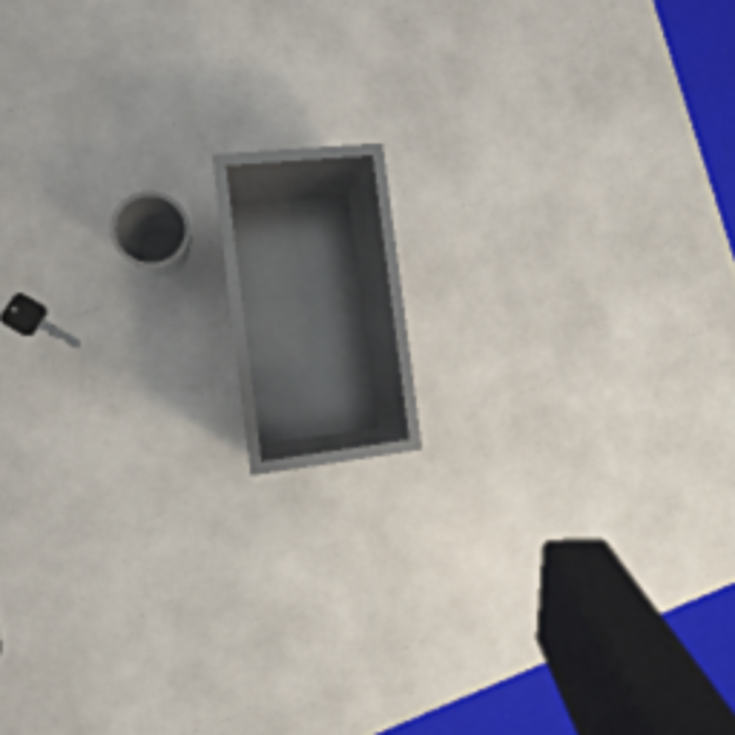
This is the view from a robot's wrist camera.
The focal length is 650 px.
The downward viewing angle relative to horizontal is 79 deg.
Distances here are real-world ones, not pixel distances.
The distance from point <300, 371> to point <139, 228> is 6.3 inches.
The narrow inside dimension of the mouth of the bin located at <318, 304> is 3.7 inches.
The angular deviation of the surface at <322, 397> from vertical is 90 deg.
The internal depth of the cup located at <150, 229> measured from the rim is 2.7 inches.
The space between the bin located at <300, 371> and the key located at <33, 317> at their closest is 4.4 inches.
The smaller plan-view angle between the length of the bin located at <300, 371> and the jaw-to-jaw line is 84 deg.
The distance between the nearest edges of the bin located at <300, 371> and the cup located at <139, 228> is 0.8 inches.
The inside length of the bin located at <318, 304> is 7.3 inches.
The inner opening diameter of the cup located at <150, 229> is 1.7 inches.
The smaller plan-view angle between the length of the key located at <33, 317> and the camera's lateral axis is 30 deg.
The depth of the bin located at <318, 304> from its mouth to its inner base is 3.8 inches.
